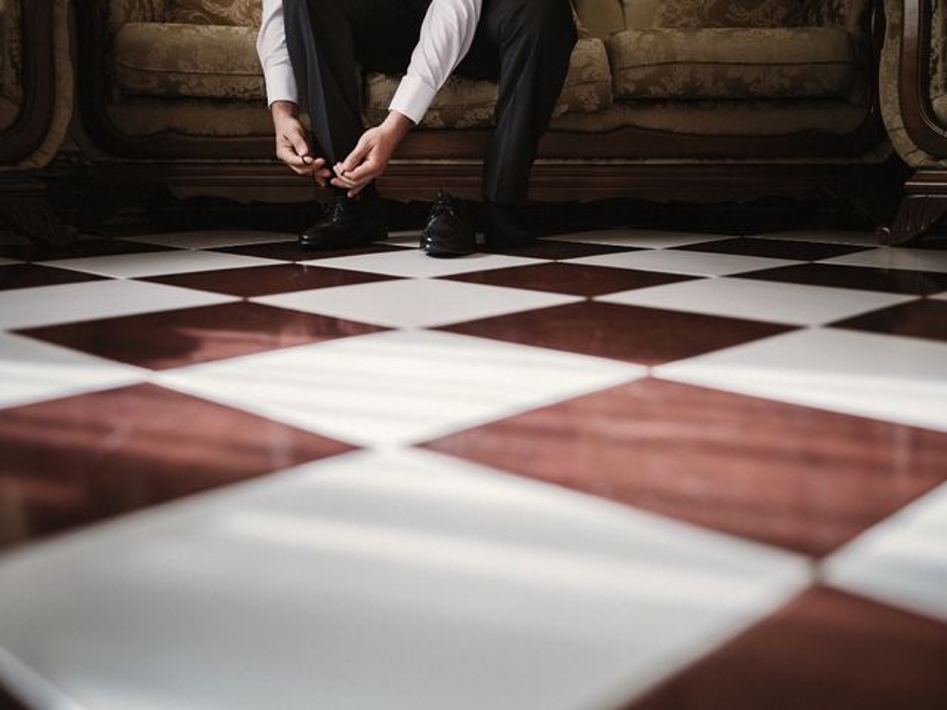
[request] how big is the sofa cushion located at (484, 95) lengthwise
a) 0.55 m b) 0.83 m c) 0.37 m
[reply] a) 0.55 m
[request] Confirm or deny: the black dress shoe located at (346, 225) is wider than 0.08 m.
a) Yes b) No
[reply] a) Yes
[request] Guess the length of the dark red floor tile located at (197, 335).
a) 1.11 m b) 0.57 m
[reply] b) 0.57 m
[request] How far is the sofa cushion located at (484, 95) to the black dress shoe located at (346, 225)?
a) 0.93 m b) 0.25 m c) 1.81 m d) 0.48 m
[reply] d) 0.48 m
